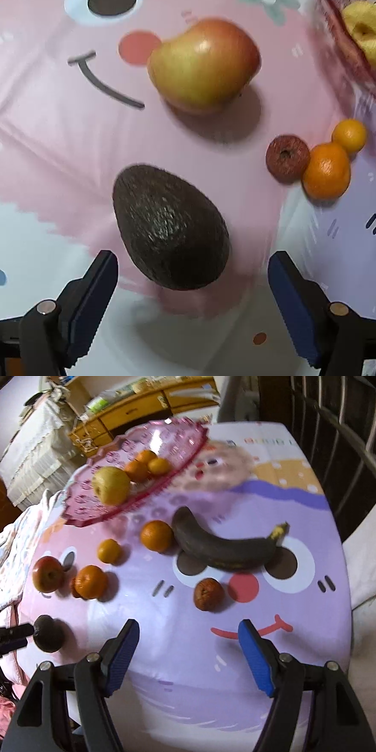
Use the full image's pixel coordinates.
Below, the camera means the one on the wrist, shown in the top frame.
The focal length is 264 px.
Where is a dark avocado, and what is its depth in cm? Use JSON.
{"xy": [170, 225], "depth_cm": 13.1}
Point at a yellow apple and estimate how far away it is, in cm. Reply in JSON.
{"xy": [368, 32], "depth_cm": 17.7}
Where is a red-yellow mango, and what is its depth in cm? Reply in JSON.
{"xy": [203, 65], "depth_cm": 12.7}
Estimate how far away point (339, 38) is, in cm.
17.1
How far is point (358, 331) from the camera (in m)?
0.06
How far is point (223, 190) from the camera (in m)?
0.19
